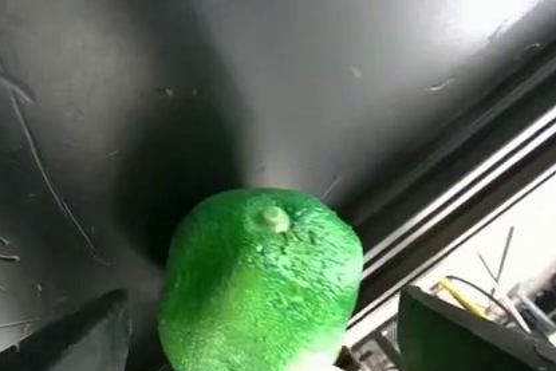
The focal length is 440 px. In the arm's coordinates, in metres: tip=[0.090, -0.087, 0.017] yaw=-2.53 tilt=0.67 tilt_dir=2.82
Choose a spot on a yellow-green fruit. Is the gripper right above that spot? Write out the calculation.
Yellow-green fruit: at (265, 252)
Spot straight below the gripper: (271, 311)
Error right in the picture ≈ 0.000 m
Error up in the picture ≈ 0.017 m
Picture right, in the arm's axes = (cos(yaw), sin(yaw)) = (cos(-2.53), sin(-2.53)) = (-0.819, -0.574)
Picture up, in the arm's axes = (-sin(yaw), cos(yaw)) = (0.574, -0.819)
Move = error right × picture right + error up × picture up = 0.000 × (-0.819, -0.574) + 0.017 × (0.574, -0.819) = (0.010, -0.014) m
Goal = tip + move = (0.090, -0.087) + (0.010, -0.014) = (0.100, -0.101) m
Distance to move = √(0.010² + (-0.014)²) = 0.017 m
Lined up (within 0.02 m)? 0.017 < 0.02, so yes
